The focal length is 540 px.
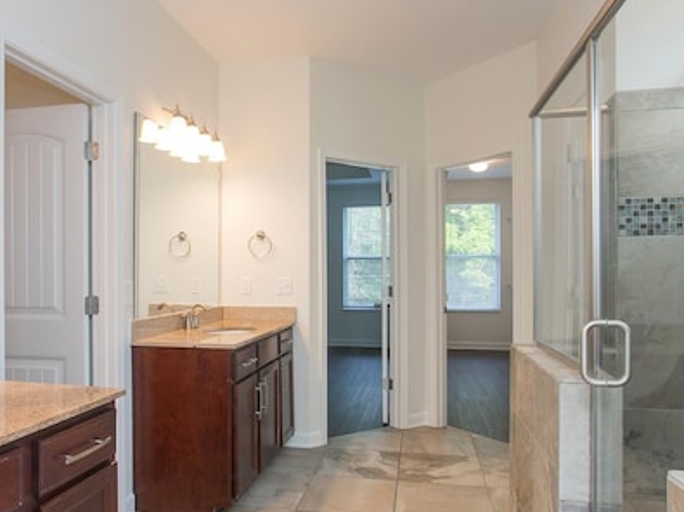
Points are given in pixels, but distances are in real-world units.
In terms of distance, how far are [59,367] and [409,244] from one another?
267 centimetres

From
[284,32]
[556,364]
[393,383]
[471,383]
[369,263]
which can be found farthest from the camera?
[369,263]

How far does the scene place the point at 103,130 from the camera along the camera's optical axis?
2.51 metres

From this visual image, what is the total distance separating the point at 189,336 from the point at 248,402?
0.49 m

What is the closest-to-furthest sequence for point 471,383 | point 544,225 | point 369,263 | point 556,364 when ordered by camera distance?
point 556,364, point 544,225, point 471,383, point 369,263

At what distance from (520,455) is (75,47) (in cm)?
249

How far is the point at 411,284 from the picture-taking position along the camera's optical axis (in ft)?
14.0

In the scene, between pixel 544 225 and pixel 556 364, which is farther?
pixel 544 225

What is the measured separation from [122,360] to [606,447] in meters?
2.05

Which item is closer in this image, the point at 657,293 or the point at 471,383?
the point at 657,293

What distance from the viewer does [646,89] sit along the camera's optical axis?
2200 millimetres

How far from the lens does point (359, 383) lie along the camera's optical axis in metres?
5.84

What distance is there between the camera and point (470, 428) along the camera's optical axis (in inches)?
170

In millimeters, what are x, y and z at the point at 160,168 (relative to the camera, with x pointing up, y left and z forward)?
(498, 1043, 3026)

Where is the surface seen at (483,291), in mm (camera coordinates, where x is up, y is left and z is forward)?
(-535, -2068, 8268)

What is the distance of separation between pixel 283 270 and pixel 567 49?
2136mm

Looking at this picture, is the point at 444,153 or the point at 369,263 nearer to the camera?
the point at 444,153

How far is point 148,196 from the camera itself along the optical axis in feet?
9.51

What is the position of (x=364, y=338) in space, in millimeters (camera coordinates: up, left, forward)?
(-1238, -313, 8169)

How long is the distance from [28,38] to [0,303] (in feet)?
3.24

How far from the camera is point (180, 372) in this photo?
8.56 ft

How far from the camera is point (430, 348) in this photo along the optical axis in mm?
4362

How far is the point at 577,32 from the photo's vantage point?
2857 mm
